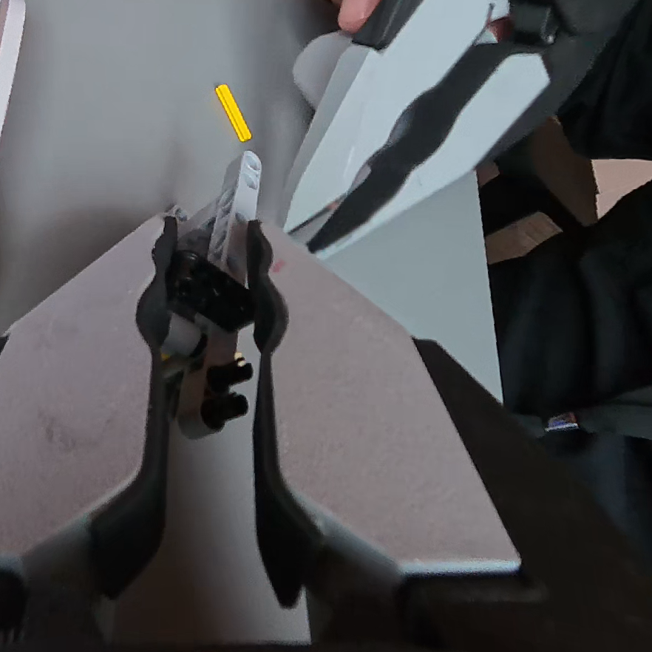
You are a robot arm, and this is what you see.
Q: Which is the more faraway one, the point at <571, 436> or the point at <208, 560>?
A: point at <571, 436>
Q: If you measured from the camera, would the point at <322, 242> or the point at <31, 328> be closer?
A: point at <31, 328>
Q: Which one is farther, camera-wise: the point at <298, 375> or the point at <217, 548>?
A: point at <217, 548>
Q: From where this photo was taken, how far away is the point at <338, 339> in inches? Leave out the unit.
A: 3.8
